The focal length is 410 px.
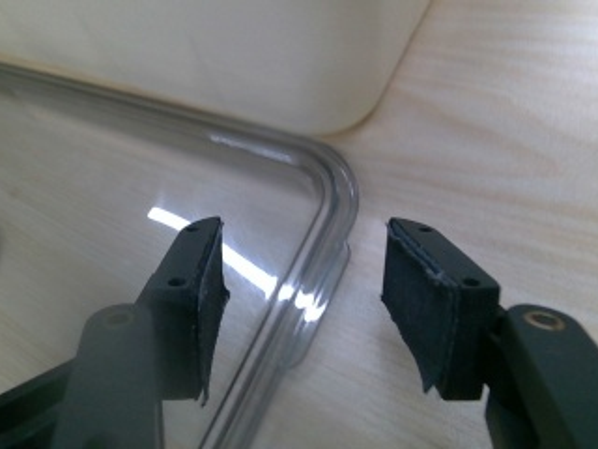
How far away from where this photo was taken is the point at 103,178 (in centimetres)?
17.4

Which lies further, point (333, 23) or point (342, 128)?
point (342, 128)

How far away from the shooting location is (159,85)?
0.581 ft

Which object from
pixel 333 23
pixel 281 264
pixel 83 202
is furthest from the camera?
pixel 83 202

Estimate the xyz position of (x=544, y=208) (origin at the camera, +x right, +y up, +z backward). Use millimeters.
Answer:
(79, 5, -138)

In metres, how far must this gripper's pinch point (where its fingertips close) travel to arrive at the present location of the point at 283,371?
0.041

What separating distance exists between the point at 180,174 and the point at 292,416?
0.103m

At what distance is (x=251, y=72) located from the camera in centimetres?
14.2

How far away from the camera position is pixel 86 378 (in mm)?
53

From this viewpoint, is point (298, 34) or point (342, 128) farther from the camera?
point (342, 128)

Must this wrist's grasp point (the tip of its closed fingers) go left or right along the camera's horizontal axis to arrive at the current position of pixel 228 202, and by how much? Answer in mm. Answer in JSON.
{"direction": "left", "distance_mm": 28}

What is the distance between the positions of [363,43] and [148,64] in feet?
0.298

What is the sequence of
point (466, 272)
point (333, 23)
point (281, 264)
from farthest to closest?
point (281, 264) → point (333, 23) → point (466, 272)

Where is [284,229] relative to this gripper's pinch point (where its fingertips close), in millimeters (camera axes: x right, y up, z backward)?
(-6, 5, -36)

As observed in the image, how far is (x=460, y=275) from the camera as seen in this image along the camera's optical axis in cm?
7.5

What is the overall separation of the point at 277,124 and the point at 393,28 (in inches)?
2.13

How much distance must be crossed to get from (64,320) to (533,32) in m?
0.219

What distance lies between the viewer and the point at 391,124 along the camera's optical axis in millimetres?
164

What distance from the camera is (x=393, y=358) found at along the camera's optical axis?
0.122 m

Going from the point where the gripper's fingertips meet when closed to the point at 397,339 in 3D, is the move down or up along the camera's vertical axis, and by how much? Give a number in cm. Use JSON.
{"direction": "down", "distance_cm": 2.8}

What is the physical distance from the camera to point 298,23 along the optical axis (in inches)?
4.59

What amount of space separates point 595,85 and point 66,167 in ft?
0.723

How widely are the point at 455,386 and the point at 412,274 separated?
2.2cm

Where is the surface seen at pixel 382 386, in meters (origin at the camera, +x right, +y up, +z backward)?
(0.024, -0.047, -0.119)

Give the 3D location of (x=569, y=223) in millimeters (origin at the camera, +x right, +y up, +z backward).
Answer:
(85, 0, -134)

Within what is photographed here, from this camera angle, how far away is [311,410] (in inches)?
4.66
